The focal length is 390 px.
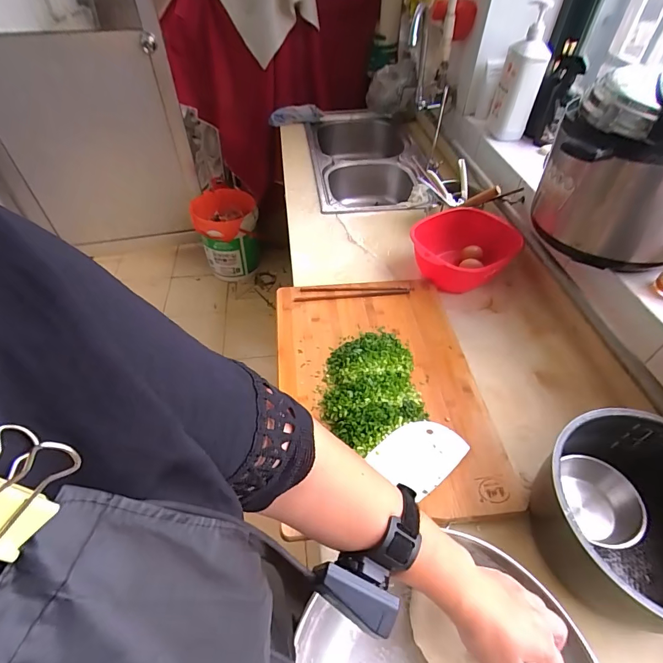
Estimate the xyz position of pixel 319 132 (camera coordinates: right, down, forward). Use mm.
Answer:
(-49, -785, 1525)

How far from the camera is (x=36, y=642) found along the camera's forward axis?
0.413 feet

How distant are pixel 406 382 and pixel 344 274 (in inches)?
15.15

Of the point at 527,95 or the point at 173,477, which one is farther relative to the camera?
the point at 527,95

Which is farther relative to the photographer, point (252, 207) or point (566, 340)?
point (252, 207)

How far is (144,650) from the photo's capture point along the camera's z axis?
14.6cm

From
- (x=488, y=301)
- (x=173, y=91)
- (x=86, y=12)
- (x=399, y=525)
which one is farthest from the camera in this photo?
(x=86, y=12)

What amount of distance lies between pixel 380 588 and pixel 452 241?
0.811 meters

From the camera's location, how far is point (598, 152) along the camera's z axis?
0.583m

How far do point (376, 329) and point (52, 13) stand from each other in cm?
223.7

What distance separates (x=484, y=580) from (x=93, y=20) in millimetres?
2729

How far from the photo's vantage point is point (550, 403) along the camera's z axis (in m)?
0.670

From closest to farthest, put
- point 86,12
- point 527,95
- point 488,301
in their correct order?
point 488,301
point 527,95
point 86,12

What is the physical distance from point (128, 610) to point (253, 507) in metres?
0.156

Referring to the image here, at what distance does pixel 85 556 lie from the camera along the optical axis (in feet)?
0.459

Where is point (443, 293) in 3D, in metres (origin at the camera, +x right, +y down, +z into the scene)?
(0.246, -0.084, 0.852)

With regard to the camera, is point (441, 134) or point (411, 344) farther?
point (441, 134)

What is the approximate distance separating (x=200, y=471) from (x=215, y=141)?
222.3 cm

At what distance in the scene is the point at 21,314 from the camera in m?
0.136

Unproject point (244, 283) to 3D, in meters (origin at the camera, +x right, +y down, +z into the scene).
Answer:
(-0.452, -0.251, 2.019)

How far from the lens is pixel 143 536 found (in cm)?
16.3

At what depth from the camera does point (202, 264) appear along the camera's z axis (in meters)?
2.120

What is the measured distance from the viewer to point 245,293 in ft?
6.496
